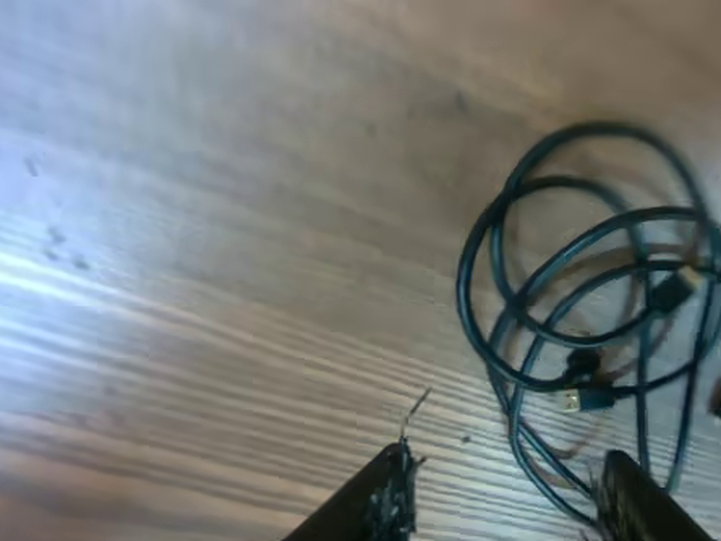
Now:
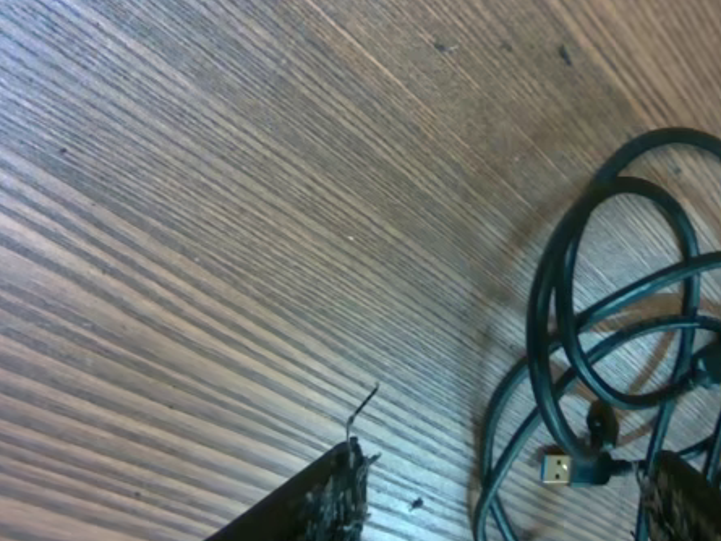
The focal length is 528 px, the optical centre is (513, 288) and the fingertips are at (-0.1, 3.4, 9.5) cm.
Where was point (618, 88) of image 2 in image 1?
[511, 110]
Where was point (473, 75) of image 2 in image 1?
[400, 139]
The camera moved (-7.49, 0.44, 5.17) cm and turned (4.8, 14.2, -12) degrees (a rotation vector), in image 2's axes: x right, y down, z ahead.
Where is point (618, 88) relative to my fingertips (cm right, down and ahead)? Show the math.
In image 1: (511, 110)
Lens distortion: small
Corrected for the turn = (511, 110) rotated by (-4.8, -14.2, 12) degrees = (413, 144)
Disparity in x = 413 − 618 = -205 px
Pixels from centre = 413 − 513 = -100 px
Depth = (focal length × move right − pixels from centre × move ahead) / disparity = (528 × (-7.49) − (-100) × 5.17) / (-205) = (-3954.72 − (-517)) / (-205) = -3437.72 / (-205) = 16.8 cm
Right of the camera = (x − centre x) × depth / focal length = (618 − 513) × 16.8 / 528 = 3.3 cm
Down from the camera = (y − centre y) × depth / focal length = (88 − 288) × 16.8 / 528 = -6.4 cm
From the fingertips = (right, down, depth) − fingertips = (3.3, -6.4, 16.8) − (-0.1, 3.4, 9.5) = (3.4, -9.8, 7.3) cm
Between the fingers? no
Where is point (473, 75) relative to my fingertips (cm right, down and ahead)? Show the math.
In image 1: (400, 139)
Lens distortion: small
Corrected for the turn = (400, 139) rotated by (-4.8, -14.2, 12) degrees = (290, 140)
Disparity in x = 290 − 473 = -183 px
Pixels from centre = 290 − 513 = -223 px
Depth = (focal length × move right − pixels from centre × move ahead) / disparity = (528 × (-7.49) − (-223) × 5.17) / (-183) = (-3954.72 − (-1152.91)) / (-183) = -2801.81 / (-183) = 15.3 cm
Right of the camera = (x − centre x) × depth / focal length = (473 − 513) × 15.3 / 528 = -1.2 cm
Down from the camera = (y − centre y) × depth / focal length = (75 − 288) × 15.3 / 528 = -6.2 cm
From the fingertips = (right, down, depth) − fingertips = (-1.2, -6.2, 15.3) − (-0.1, 3.4, 9.5) = (-1.1, -9.6, 5.8) cm
Between the fingers? no
